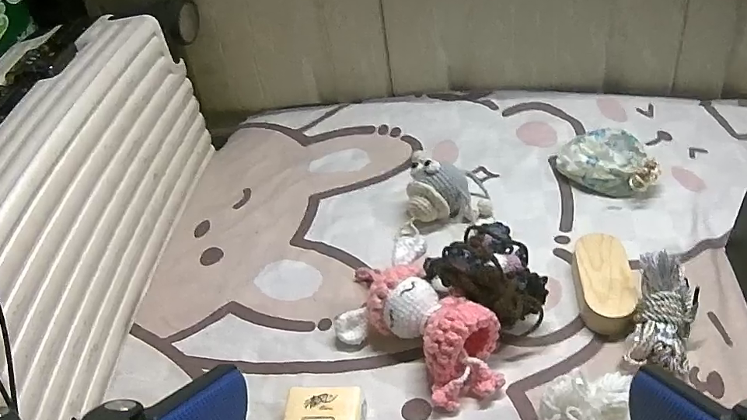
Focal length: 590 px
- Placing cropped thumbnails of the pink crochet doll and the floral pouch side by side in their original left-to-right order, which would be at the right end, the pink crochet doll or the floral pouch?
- the floral pouch
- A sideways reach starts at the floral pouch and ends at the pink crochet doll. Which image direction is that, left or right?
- left
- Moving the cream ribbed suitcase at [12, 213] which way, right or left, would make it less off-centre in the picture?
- right
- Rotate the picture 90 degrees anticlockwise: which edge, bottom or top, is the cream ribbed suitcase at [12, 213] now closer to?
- bottom
